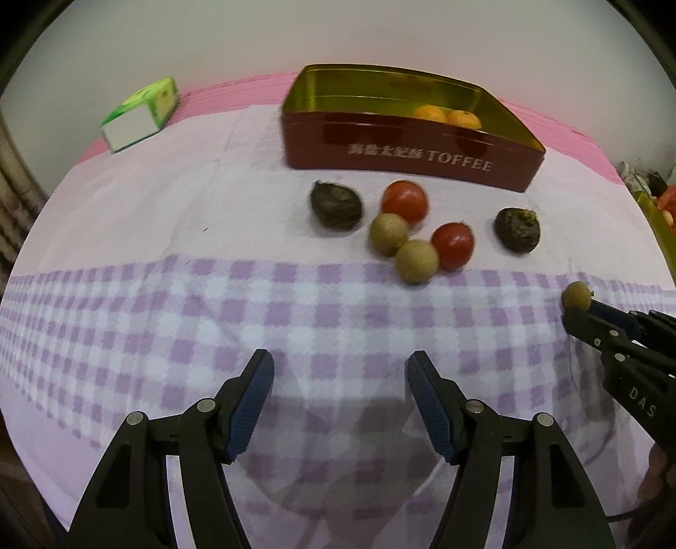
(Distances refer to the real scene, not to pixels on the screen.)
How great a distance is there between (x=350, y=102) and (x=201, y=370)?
1.047ft

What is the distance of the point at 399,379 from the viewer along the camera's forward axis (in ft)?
0.383

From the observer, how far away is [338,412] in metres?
0.109

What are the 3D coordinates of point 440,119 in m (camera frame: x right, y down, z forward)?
(0.097, -0.160, 0.199)

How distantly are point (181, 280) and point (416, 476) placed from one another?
163 millimetres

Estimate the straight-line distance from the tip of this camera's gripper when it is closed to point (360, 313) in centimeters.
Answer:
2.3

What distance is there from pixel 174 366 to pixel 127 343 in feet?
0.159

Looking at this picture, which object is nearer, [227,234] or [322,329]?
[322,329]

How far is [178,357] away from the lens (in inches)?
4.43

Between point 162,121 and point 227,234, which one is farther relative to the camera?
point 162,121

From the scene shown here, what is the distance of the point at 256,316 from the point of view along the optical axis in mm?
129

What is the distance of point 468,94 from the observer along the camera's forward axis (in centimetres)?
24.3

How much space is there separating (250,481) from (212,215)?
168 millimetres

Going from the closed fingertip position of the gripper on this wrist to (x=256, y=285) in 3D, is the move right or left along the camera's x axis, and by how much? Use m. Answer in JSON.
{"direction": "left", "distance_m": 0.045}

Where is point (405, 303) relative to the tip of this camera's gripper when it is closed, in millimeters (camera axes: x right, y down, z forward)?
(36, -25, 6)

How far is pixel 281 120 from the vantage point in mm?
157

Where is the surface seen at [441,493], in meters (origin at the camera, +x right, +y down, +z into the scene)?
(0.049, 0.100, 0.087)

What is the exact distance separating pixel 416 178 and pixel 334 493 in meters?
0.214

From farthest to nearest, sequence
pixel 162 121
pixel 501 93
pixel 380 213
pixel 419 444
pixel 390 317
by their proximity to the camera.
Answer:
pixel 501 93, pixel 162 121, pixel 380 213, pixel 390 317, pixel 419 444

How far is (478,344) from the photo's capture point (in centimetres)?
12.5

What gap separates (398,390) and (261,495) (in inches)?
3.32

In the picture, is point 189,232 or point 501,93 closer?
point 189,232

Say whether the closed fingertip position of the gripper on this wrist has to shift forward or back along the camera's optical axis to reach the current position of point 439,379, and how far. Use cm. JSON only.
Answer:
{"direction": "back", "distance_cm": 4.0}

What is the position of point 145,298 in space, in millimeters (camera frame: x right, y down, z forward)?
(-124, 8, 132)

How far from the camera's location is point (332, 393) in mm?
113

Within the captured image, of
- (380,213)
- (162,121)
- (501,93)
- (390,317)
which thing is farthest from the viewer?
(501,93)

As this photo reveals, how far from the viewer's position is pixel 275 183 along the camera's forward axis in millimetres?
183
